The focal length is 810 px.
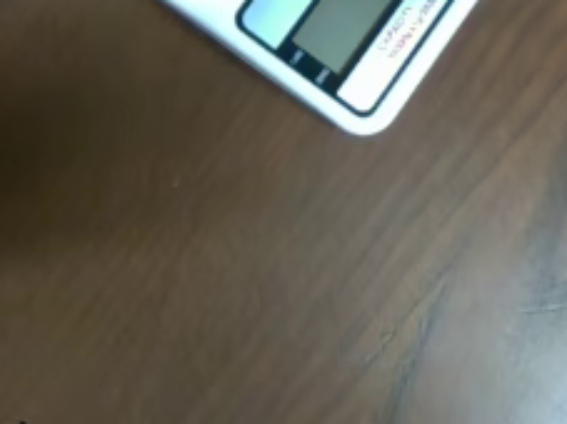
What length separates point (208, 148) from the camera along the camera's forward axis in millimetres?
292

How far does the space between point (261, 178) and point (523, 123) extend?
97 mm

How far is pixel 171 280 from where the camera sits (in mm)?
291

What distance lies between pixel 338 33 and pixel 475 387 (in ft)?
0.439

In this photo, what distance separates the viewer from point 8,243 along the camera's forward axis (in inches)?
11.58

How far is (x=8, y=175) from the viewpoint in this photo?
0.295 metres

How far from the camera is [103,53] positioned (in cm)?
29.5

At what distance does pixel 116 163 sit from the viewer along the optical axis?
0.293 metres

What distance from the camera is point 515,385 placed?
285mm

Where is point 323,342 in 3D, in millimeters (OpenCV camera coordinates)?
(15, 46, 289)

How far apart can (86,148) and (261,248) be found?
0.226 feet

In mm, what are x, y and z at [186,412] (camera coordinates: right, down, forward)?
(-32, 69, 290)

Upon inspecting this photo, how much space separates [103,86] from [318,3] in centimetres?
8.0

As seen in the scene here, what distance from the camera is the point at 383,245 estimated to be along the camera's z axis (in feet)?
0.948

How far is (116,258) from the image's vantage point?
0.959ft

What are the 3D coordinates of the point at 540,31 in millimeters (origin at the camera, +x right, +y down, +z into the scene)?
(95, -67, 289)

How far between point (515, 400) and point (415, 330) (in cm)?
4.5

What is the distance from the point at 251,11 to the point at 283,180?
2.34 inches
